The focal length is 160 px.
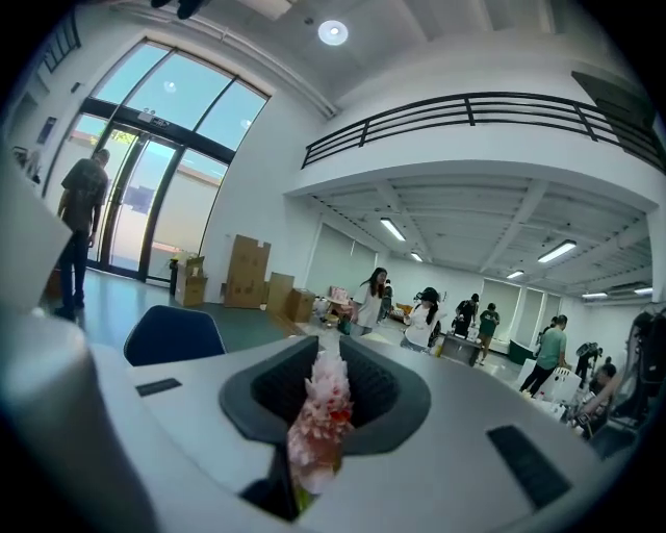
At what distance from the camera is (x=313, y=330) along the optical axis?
10.335ft

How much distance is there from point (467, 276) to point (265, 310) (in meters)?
6.402

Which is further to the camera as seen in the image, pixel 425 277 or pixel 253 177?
pixel 425 277

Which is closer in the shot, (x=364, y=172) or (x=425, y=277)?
(x=364, y=172)

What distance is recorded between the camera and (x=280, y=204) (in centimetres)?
306.2

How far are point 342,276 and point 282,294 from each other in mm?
2134

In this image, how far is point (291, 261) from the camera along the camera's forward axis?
357.3cm

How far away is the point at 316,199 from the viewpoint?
364.3cm

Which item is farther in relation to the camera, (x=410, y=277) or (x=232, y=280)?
(x=410, y=277)

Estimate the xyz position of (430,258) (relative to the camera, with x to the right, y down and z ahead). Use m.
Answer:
(3.534, -0.176, 5.166)

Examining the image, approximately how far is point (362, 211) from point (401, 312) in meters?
4.249

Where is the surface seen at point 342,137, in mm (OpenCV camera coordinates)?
(180, -2238, 2359)

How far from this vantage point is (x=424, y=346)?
1660mm

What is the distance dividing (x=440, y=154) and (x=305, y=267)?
3.418 metres

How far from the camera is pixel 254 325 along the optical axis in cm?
228.2

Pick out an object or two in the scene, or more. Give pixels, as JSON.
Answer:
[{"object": "pink blooms", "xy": [318, 413]}]

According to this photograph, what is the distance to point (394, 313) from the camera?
570.7cm

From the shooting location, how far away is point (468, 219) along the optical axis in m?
2.162
